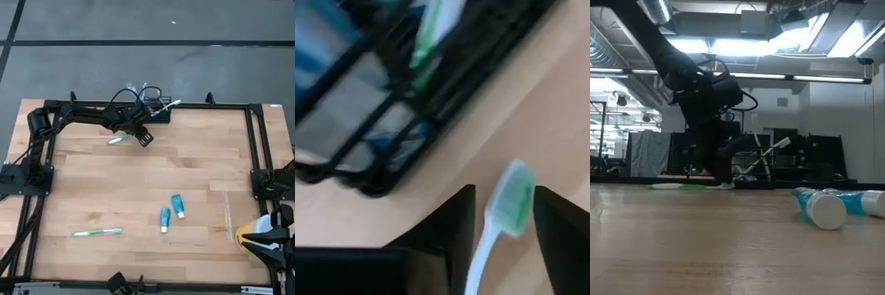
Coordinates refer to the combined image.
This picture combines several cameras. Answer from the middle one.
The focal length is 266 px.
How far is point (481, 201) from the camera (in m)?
0.123
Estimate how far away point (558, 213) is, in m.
0.079
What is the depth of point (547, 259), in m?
0.089
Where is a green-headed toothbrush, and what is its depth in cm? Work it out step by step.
Location: (506, 208)
Opposite edges: (484, 225), (521, 235)
Apparent size = √((521 − 484)² + (235 − 225)²) = 38 px
Physical size ≈ 1.6 cm
Distance = focal length × physical size / apparent size = 266 × 1.6 / 38 = 11.2 cm
